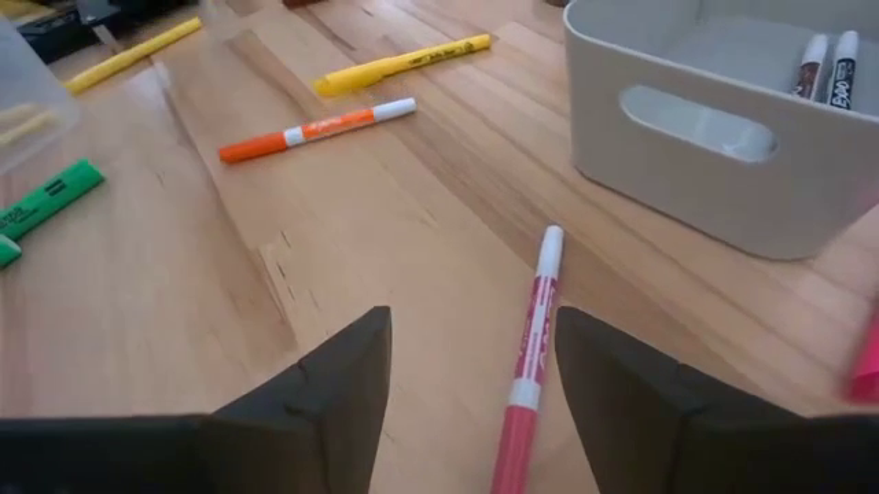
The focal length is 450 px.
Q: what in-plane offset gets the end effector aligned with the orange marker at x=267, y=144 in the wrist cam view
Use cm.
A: 12.4 centimetres left, then 1.7 centimetres up
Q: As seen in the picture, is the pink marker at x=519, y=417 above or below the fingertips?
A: Below
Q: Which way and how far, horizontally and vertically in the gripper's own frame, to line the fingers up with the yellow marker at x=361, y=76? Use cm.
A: 6.5 centimetres left, then 6.0 centimetres up
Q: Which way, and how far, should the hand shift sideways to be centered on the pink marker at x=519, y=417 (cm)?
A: 2.1 centimetres right
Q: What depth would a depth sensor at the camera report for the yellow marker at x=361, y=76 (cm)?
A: Approximately 32.4 centimetres
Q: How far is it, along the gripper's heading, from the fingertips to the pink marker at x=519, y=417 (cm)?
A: Approximately 3.7 centimetres
